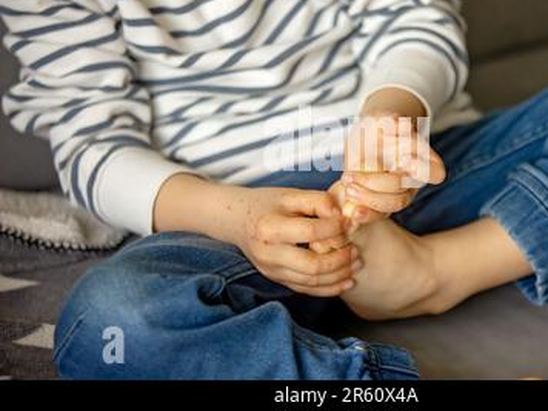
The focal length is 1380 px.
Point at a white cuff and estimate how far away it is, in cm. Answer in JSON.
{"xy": [133, 188], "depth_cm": 105.7}
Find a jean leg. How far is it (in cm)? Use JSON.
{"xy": [200, 322], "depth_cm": 94.7}
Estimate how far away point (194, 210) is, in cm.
103.8
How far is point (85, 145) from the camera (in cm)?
108.8
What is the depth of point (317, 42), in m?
1.143
